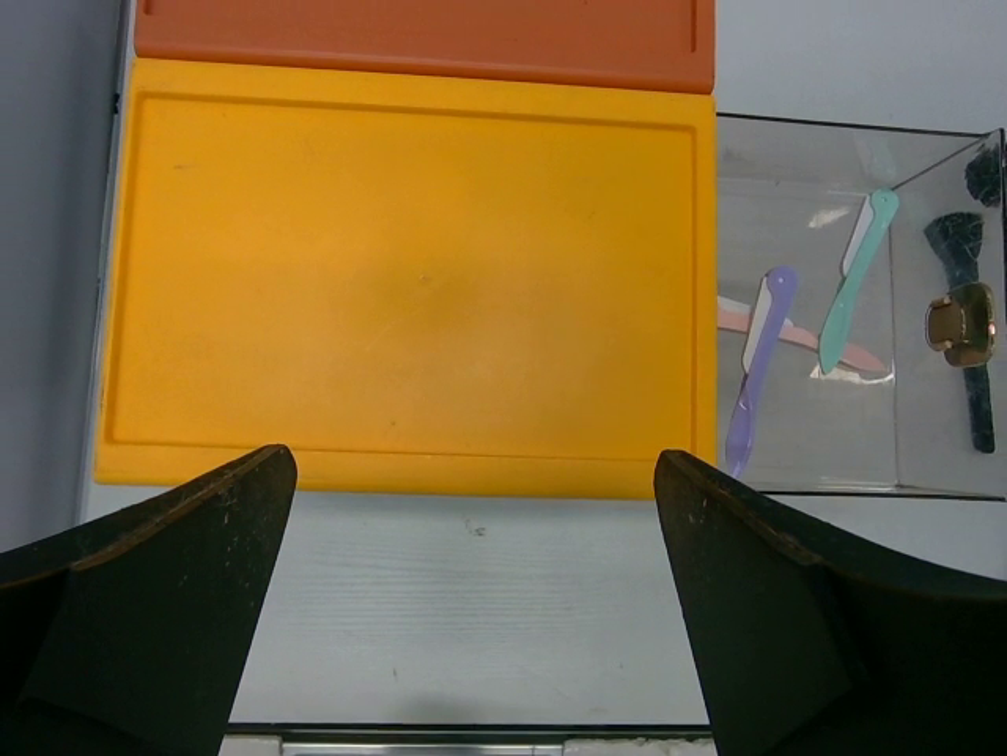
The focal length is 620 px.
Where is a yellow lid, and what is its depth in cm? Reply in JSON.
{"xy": [409, 284], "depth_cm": 23.5}
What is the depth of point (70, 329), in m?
0.47
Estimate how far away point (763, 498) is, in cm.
10.8
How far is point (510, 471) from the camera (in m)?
0.23
